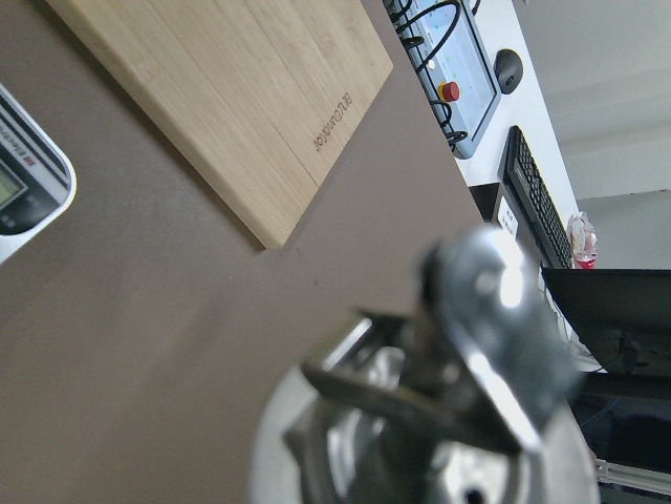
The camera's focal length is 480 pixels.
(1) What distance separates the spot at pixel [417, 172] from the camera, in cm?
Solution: 52.9 centimeters.
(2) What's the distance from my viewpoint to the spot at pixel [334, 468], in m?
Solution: 0.203 meters.
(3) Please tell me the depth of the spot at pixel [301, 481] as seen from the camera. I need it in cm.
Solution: 21.2 centimeters.
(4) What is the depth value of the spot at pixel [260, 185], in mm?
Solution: 334 millimeters.
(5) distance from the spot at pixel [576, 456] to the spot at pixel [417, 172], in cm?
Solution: 35.3 centimeters.
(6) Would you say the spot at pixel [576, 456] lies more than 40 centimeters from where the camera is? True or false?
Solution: False.
